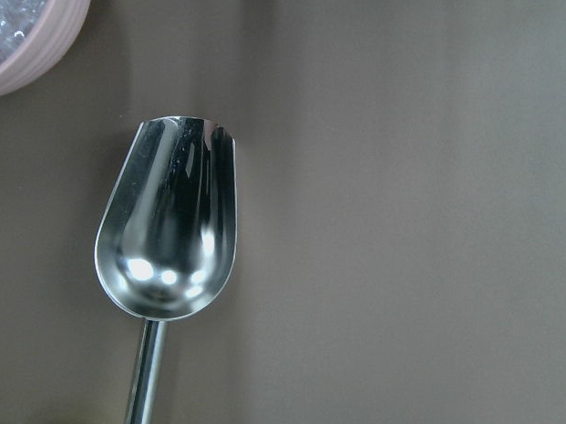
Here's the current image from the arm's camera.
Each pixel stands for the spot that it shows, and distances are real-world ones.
[INFO] the spot at (27,279) → the spot at (112,41) length: 0.20 m
[INFO] the spot at (10,406) camera range: 0.35 m
[INFO] the spot at (509,187) / the spot at (470,196) distance: 0.03 m
[INFO] the spot at (27,279) z distance from camera: 0.34 m
[INFO] est. distance the spot at (8,243) to the spot at (292,277): 0.23 m
[INFO] measured depth of the spot at (292,277): 0.33 m
